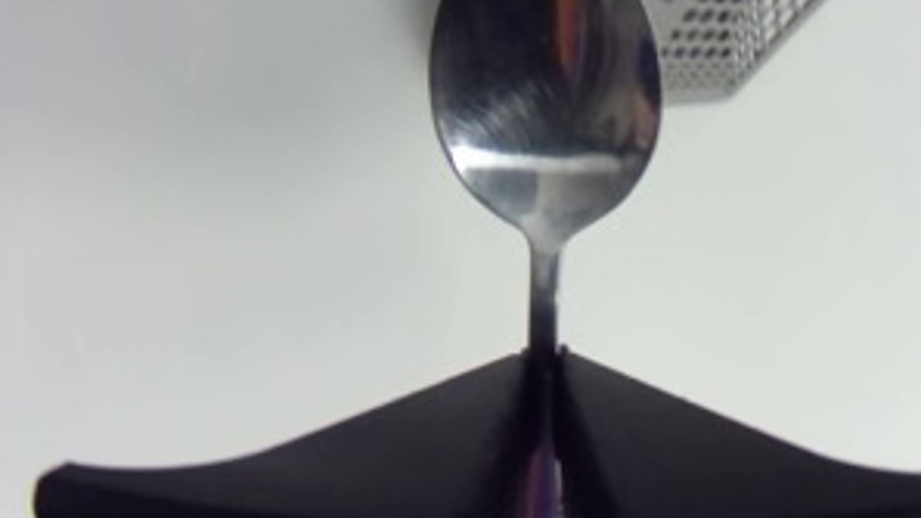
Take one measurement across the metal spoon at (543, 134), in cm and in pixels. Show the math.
Actual span: about 3.2 cm
Endpoints: (457, 170), (660, 86)
Span in the image = sqrt((660 - 457)^2 + (170 - 86)^2) = 220 px
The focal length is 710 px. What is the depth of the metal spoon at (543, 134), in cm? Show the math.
Depth = focal length * actual span / span in the image = 710 * 3.2 / 220 = 10.3 cm
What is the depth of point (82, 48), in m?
0.293
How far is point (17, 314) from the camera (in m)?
0.249
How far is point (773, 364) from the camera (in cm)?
30.7
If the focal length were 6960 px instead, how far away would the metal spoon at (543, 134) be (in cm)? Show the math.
Depth = focal length * actual span / span in the image = 6960 * 3.2 / 220 = 101.2 cm
